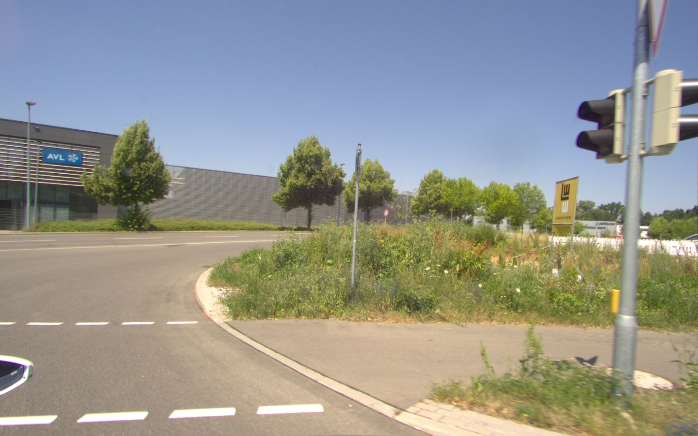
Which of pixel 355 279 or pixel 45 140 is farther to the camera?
pixel 45 140

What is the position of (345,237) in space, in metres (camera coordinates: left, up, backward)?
(0.15, -0.48, -13.85)

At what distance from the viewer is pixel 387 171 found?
1919 inches

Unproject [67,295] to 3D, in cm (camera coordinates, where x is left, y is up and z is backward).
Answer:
(632, -152, -800)

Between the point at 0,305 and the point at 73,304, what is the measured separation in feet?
3.94

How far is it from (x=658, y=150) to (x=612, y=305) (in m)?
6.23

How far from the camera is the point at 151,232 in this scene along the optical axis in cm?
2785

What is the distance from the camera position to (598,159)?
338cm

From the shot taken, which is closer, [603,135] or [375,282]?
[603,135]

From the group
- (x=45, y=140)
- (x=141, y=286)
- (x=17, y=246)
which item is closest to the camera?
(x=141, y=286)

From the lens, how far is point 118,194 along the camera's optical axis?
1065 inches

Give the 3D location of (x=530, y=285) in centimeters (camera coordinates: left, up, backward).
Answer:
(-414, -132, -813)

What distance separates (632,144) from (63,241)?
24.9m

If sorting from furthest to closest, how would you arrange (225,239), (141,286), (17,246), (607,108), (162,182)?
1. (162,182)
2. (225,239)
3. (17,246)
4. (141,286)
5. (607,108)

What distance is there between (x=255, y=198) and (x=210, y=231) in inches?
879

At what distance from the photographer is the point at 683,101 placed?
2702mm

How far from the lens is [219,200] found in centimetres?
5091

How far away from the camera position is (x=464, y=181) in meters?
54.6

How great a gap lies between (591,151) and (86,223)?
35.7 meters

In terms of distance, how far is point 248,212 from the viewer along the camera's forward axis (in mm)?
52988

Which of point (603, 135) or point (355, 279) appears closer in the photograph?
point (603, 135)

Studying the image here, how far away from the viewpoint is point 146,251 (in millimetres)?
17645

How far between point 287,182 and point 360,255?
32.2m
